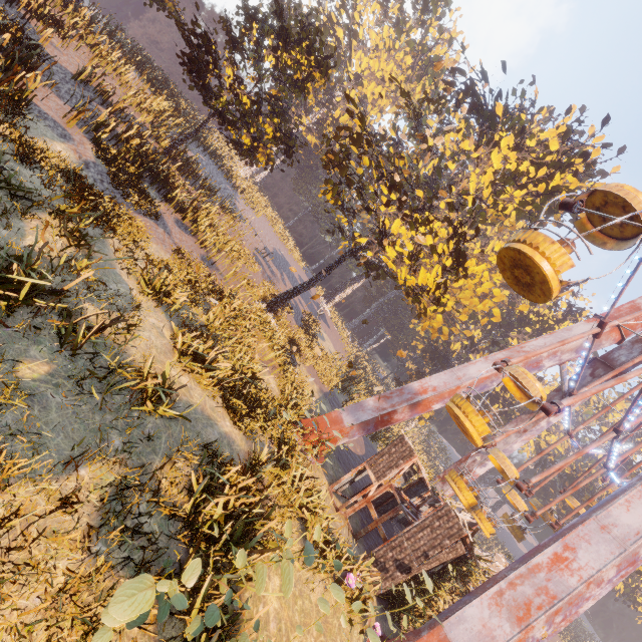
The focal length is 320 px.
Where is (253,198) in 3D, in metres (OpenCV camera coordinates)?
(-9.00, -16.34, 42.69)

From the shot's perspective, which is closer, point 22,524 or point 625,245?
point 22,524

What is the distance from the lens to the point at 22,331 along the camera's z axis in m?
5.98

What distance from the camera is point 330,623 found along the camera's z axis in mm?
8289

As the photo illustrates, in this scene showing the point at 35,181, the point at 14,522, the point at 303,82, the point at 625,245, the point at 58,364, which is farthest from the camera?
the point at 303,82

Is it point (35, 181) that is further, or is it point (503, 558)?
point (503, 558)

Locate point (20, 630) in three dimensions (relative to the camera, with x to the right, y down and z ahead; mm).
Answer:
(-3457, 3561, 3693)

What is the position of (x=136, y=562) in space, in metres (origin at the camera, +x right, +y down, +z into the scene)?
(-2.89, 3.78, 5.04)

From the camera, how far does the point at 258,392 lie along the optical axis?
13023 millimetres

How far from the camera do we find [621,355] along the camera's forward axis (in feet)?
60.6

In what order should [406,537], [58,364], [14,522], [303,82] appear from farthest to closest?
[303,82], [406,537], [58,364], [14,522]

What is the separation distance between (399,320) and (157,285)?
202 ft

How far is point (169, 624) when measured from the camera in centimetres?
487

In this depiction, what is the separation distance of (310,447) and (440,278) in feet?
31.8

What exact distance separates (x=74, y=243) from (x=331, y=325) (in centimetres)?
3617

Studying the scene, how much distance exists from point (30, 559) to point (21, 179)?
29.7 feet

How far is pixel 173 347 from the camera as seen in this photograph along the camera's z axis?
379 inches

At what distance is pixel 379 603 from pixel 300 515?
4.73 m

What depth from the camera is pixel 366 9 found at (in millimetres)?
38250

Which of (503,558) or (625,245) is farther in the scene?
(503,558)

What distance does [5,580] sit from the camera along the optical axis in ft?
12.0

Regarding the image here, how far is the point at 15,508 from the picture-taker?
4328 millimetres

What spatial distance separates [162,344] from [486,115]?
1825cm
